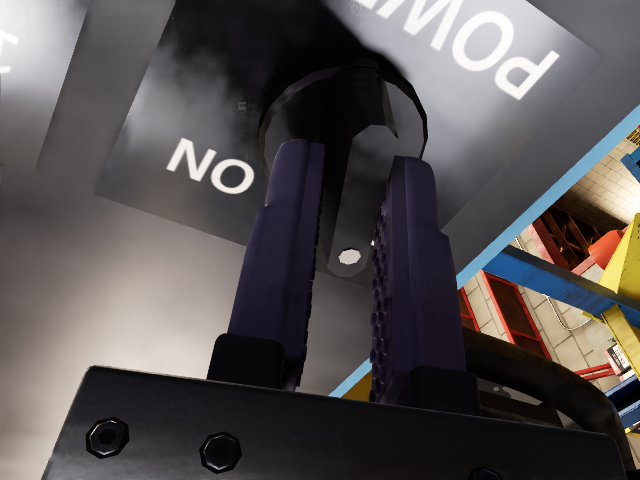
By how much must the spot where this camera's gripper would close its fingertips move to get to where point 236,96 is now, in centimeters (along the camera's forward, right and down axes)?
(0.3, -2.7, -1.9)

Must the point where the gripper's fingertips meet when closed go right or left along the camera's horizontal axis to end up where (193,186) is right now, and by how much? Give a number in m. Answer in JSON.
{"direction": "left", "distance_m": 0.041}

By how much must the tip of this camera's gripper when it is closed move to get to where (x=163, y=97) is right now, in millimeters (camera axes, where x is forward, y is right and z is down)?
(1, -44, -18)

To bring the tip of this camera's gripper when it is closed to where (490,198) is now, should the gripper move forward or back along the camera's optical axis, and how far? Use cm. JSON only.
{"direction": "forward", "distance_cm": 3.6}

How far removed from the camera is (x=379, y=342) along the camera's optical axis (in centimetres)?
10.0

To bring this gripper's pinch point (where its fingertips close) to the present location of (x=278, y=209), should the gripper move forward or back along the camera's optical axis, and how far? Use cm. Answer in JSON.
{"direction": "back", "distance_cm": 2.3}

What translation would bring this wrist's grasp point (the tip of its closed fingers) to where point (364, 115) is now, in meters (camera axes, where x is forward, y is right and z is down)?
(-0.022, 0.001, -0.009)

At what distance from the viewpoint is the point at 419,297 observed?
0.096m

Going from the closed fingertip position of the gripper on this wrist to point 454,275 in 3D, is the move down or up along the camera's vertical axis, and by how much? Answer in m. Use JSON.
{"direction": "down", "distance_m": 0.021}

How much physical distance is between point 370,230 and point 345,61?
38mm

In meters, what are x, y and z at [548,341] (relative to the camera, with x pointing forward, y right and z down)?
(4.545, 1.868, 0.830)

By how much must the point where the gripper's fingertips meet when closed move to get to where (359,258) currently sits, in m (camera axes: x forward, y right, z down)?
(0.000, 0.002, 0.019)

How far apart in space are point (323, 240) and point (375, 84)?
3.8 cm

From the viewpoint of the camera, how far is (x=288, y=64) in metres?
0.128

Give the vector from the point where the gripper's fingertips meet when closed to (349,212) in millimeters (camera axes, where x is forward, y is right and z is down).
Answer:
(-10, -1, 9)

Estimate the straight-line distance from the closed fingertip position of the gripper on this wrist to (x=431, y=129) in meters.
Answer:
0.030

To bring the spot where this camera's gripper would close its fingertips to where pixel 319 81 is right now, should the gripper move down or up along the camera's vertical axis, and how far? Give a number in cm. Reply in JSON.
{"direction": "up", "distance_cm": 2.0}

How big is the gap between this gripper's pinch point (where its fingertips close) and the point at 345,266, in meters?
0.021

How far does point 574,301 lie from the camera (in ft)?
7.811

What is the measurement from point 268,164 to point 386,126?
0.040 m
